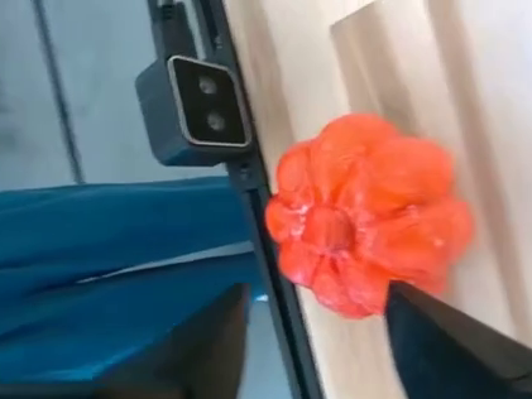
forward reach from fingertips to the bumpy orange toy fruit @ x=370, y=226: 1.3 inches
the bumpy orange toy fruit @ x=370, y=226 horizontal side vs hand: right
